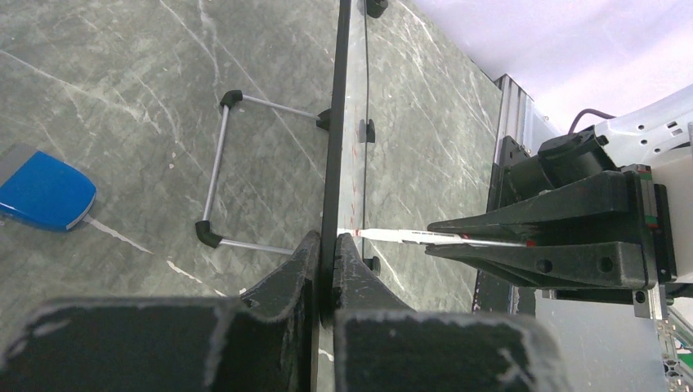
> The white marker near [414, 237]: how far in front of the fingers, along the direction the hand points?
5.7 centimeters more.
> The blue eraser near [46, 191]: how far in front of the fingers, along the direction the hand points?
6.2 centimeters more.
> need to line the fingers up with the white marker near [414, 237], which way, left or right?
Confirmed: right.
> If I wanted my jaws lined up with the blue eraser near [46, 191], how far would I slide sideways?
18.6 centimeters left or so.
